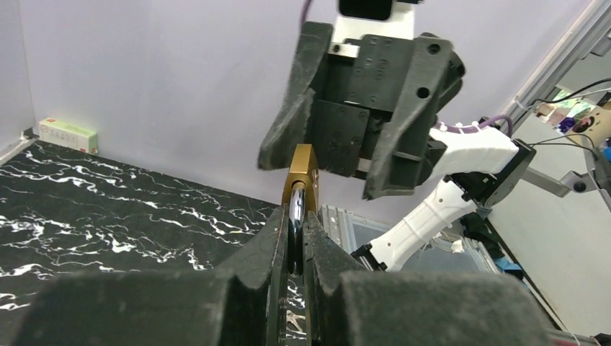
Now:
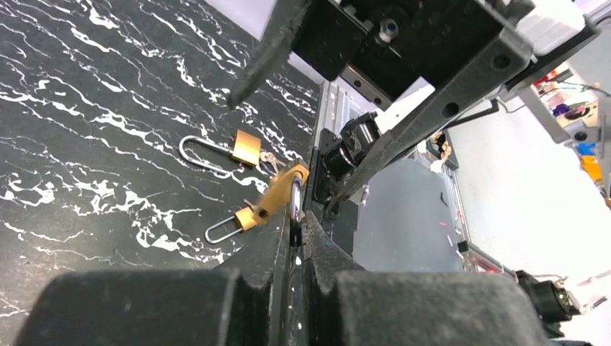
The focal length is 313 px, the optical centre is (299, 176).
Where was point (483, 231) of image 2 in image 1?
[549, 271]
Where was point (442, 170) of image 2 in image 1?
[464, 247]
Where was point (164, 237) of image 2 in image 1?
out of view
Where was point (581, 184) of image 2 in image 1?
out of view
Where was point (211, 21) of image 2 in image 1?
[210, 201]
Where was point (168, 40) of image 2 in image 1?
[177, 237]
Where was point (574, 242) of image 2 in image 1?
out of view
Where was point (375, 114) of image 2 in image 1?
[370, 246]
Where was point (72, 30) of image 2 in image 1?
[100, 268]
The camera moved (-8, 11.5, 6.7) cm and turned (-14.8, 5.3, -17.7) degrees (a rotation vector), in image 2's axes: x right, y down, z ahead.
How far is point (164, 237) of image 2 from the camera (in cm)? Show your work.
Match in image 1: out of view, so can't triangulate
Depth ≈ 38.6 cm
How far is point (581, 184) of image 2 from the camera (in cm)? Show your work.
Match in image 1: out of view, so can't triangulate
Depth ≈ 202.7 cm
